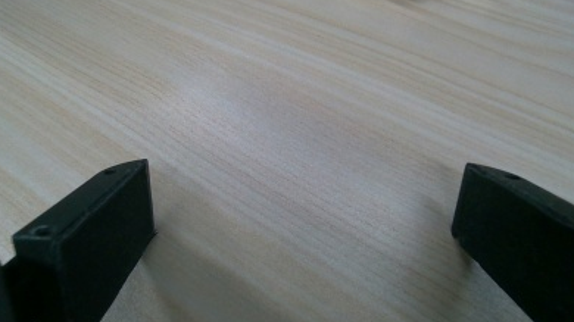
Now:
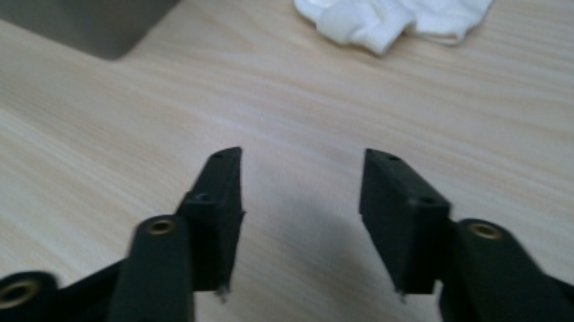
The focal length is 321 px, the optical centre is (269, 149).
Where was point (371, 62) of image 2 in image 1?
[401, 1]
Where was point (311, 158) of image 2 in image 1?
[329, 94]
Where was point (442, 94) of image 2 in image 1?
[479, 40]
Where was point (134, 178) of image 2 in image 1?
[119, 101]
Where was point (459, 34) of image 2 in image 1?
out of view
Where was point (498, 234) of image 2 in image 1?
on the gripper
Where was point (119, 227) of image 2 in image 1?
[96, 152]
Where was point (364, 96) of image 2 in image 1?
[391, 35]
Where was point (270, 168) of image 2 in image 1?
[280, 101]
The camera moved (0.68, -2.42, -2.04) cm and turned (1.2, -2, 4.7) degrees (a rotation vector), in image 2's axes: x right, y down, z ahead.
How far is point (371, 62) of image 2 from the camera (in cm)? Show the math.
In image 1: (401, 1)
Lens distortion: small
With the camera's turn undone = (401, 1) rotated by (-1.2, 2, -4.7) degrees = (400, -4)
Shift in y = -4 - 62 = -66 px
Pixels from centre = -4 - 149 = -153 px
Depth = (focal length * move down - pixels from centre * move ahead) / shift = (321 * (-2.42) - (-153) * (-2.04)) / (-66) = (-776.82 - 312.12) / (-66) = -1088.94 / (-66) = 16.5 cm
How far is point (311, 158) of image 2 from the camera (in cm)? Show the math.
In image 1: (329, 94)
Lens distortion: small
With the camera's turn undone = (329, 94) rotated by (-1.2, 2, -4.7) degrees = (336, 95)
Shift in y = 95 - 158 = -63 px
Pixels from centre = 95 - 149 = -54 px
Depth = (focal length * move down - pixels from centre * move ahead) / shift = (321 * (-2.42) - (-54) * (-2.04)) / (-63) = (-776.82 - 110.16) / (-63) = -886.98 / (-63) = 14.1 cm
